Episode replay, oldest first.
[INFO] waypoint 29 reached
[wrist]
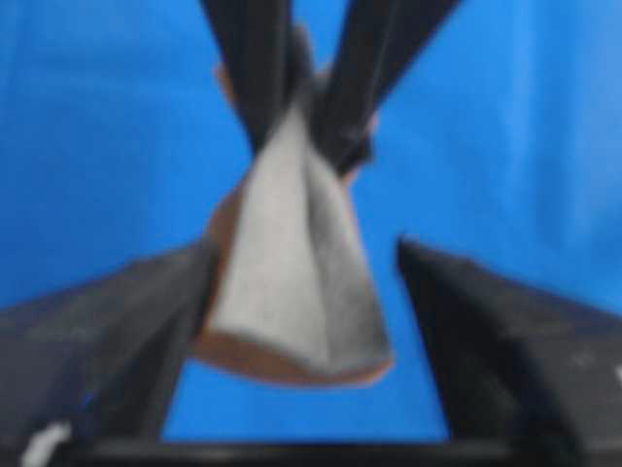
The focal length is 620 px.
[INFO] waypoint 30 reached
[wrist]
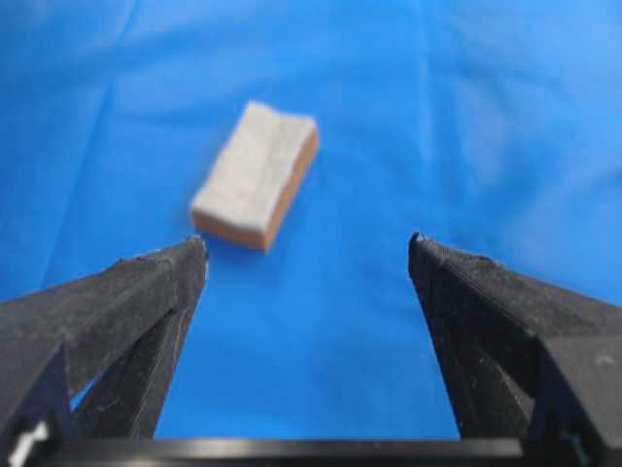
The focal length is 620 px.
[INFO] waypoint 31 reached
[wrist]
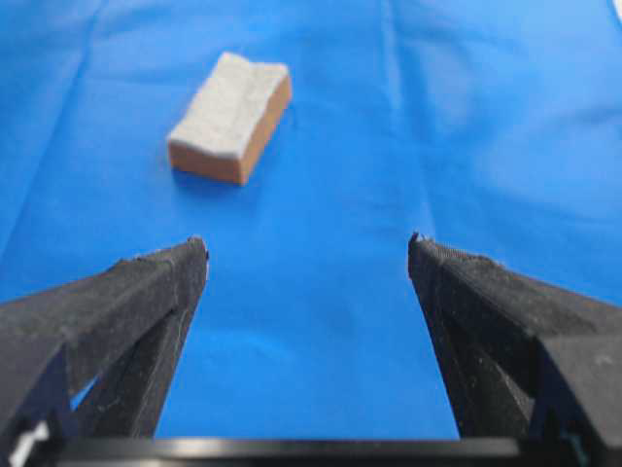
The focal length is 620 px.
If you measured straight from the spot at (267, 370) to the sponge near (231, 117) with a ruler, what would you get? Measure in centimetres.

19.3

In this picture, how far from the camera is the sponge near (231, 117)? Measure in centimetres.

44.8

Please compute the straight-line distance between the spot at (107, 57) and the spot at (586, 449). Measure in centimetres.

52.8

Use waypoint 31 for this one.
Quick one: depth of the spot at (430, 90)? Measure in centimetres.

52.0

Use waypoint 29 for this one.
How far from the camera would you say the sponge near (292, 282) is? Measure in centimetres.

13.9

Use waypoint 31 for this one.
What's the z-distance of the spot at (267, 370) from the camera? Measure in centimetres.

34.5

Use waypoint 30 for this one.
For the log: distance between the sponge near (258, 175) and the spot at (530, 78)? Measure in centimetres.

27.0

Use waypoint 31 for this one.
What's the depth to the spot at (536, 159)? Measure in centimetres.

46.7

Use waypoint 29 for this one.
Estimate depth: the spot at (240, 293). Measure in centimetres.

13.3

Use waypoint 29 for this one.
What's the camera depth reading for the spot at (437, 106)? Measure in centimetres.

32.8

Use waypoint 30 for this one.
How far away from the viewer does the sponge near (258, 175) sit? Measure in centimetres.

44.0

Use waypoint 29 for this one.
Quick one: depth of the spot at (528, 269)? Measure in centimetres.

31.0

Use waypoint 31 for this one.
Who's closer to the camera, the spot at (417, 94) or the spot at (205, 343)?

spot at (205, 343)

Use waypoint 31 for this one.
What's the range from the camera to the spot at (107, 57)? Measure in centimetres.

53.5

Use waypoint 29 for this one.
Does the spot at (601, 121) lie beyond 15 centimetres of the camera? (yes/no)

Yes.

